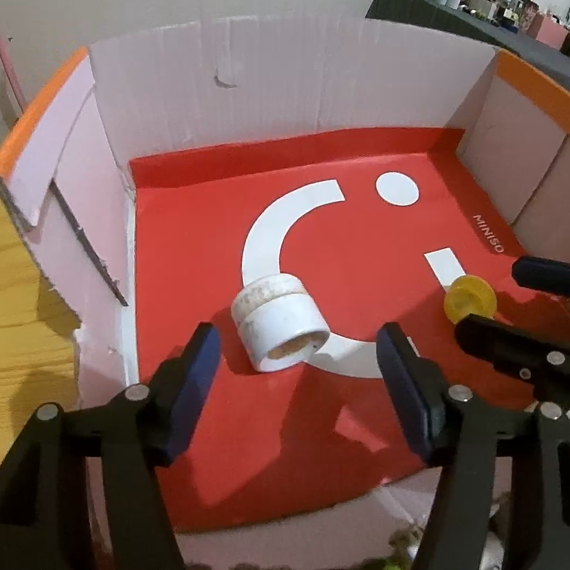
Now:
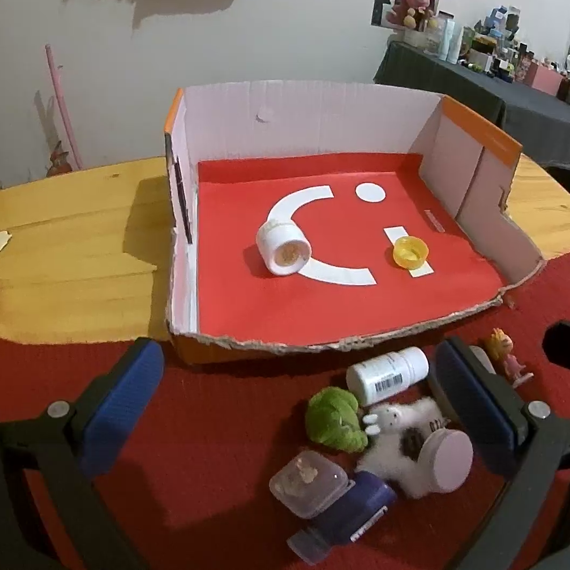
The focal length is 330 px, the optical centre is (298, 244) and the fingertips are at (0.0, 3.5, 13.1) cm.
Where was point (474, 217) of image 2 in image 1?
[540, 229]
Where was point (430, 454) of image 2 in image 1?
out of view
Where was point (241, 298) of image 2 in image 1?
[215, 413]
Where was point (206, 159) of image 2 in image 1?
[141, 155]
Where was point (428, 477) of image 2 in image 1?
out of view
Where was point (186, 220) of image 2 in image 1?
[110, 273]
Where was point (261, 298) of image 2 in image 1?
[246, 414]
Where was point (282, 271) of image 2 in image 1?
[279, 365]
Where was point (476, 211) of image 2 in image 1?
[543, 222]
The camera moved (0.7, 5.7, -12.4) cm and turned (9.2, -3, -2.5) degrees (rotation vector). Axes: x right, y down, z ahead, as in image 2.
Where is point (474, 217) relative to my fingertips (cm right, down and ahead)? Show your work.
In image 1: (540, 229)
Lens distortion: too large to triangulate
Depth by eye ≈ 31.1 cm
Right of the camera ≈ 18.6 cm
Down from the camera ≈ -2.9 cm
From the fingertips = (right, down, depth) − fingertips = (18.6, -2.9, 31.1) − (0.0, 3.5, 13.1) = (18.6, -6.4, 18.0) cm
Would closing now pinch that exact spot? no
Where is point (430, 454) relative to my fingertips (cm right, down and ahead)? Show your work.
In image 1: out of view, so can't triangulate
Depth by eye ≈ 15.1 cm
Right of the camera ≈ 7.7 cm
Down from the camera ≈ 12.1 cm
From the fingertips = (right, down, depth) − fingertips = (7.7, 12.1, 15.1) − (0.0, 3.5, 13.1) = (7.7, 8.6, 2.0) cm
Would closing now pinch that exact spot? no
